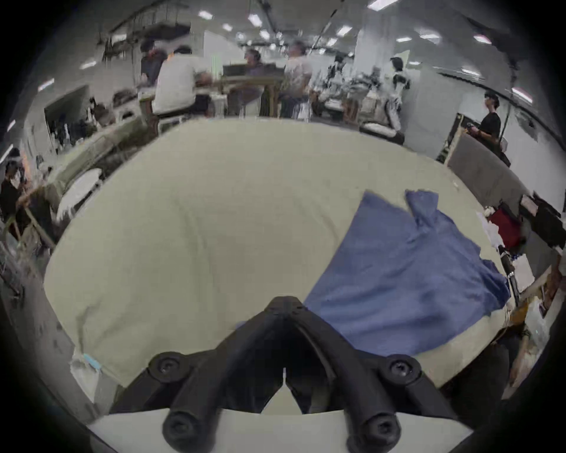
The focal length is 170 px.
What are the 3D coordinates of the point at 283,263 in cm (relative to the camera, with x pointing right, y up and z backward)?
(0.0, -5.6, -25.2)

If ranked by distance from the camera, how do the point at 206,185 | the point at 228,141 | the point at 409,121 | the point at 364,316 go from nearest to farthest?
the point at 364,316 → the point at 206,185 → the point at 228,141 → the point at 409,121

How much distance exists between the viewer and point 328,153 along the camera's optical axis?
1.803 ft

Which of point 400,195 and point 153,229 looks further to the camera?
point 400,195

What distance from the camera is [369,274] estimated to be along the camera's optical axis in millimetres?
243

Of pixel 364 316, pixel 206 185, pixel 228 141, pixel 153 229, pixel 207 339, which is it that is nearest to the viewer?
pixel 207 339

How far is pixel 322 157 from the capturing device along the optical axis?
51.7cm

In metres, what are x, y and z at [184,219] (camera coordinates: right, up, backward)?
(-0.193, 0.014, -0.293)

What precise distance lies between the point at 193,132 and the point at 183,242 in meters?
0.692

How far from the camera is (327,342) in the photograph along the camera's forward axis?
0.064 metres

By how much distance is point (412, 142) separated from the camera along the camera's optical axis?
7.398ft

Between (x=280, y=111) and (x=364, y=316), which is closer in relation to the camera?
(x=364, y=316)

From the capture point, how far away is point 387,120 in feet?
6.483

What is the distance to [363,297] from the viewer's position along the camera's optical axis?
218mm

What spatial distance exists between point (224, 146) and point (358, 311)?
616mm

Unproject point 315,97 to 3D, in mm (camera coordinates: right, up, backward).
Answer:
(705, 2823, -2906)

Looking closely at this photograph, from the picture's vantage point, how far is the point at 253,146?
0.537 meters

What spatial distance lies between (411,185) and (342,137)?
41.3 centimetres

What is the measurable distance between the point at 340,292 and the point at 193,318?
0.685 feet

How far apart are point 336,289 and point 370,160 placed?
548 millimetres

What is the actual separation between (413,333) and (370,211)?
0.865 ft

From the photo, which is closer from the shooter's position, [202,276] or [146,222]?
[202,276]

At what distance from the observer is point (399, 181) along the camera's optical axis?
1.592 feet
